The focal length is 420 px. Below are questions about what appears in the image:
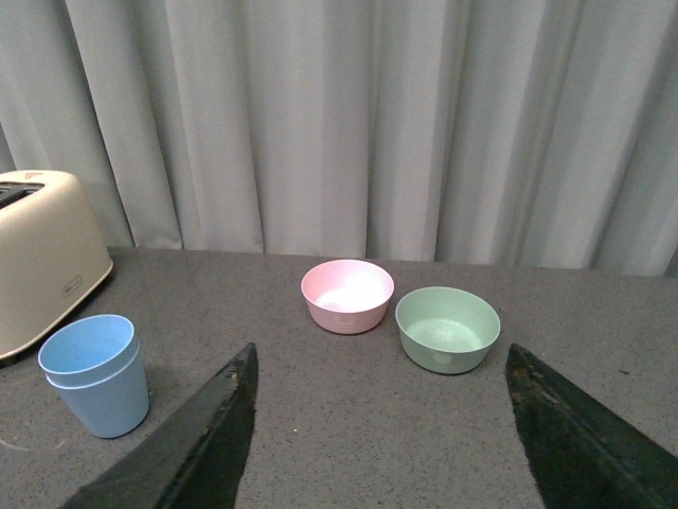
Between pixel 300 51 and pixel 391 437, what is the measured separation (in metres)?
0.47

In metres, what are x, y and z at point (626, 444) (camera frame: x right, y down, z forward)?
(0.046, 0.030, 0.067)

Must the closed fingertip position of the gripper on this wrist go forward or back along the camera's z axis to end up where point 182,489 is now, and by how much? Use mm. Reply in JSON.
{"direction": "back", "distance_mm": 39}

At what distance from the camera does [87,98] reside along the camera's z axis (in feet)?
2.00

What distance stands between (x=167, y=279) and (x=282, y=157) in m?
0.26

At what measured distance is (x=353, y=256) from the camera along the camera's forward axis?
708 millimetres

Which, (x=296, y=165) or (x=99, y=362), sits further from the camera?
(x=296, y=165)

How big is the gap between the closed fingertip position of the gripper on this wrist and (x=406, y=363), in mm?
409

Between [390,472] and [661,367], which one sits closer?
[390,472]

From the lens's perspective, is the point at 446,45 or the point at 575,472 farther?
the point at 446,45

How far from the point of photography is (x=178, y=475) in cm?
6.1

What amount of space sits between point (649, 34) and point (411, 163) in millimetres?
320

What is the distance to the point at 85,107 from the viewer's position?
2.004 ft

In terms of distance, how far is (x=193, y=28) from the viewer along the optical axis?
1.719 ft

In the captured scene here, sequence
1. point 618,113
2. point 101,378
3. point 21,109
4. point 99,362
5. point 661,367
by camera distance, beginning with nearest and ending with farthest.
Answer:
1. point 101,378
2. point 99,362
3. point 661,367
4. point 618,113
5. point 21,109

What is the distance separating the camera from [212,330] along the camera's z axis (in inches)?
21.43

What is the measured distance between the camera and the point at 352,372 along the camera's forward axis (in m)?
0.48

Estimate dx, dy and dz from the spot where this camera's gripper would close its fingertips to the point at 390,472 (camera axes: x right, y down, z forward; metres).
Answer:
(0.037, 0.167, 0.273)

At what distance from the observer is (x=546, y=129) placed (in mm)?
617

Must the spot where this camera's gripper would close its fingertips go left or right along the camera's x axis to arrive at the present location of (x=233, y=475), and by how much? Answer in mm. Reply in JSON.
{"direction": "left", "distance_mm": 29}

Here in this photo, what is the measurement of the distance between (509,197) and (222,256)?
46.5 centimetres

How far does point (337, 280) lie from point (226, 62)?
1.080ft

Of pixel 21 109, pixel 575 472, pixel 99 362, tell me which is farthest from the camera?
pixel 21 109

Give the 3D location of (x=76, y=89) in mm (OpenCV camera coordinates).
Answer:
(-374, -242, 595)

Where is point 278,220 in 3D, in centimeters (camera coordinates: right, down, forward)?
(-10.1, -6.5, 69.3)

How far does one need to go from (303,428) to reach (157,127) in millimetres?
492

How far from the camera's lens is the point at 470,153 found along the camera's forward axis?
630mm
